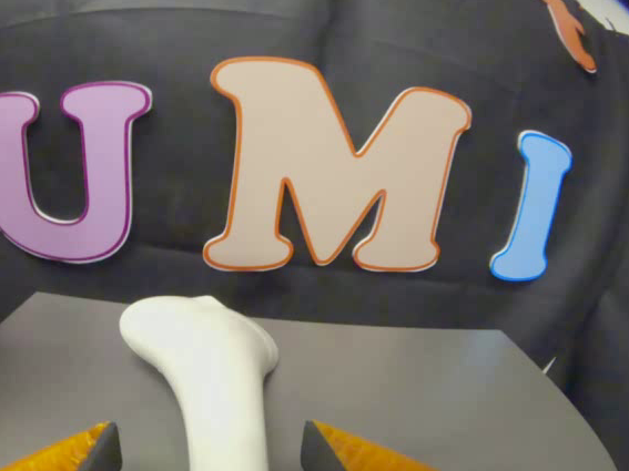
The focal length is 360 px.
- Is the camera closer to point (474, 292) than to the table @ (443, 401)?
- no
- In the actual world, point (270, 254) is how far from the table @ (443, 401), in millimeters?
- Estimated: 290 millimeters.
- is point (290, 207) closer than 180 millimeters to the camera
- no
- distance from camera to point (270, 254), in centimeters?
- The camera is 45.5 centimeters from point (270, 254).
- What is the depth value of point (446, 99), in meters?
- Around 0.446 meters.
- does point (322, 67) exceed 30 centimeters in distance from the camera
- yes
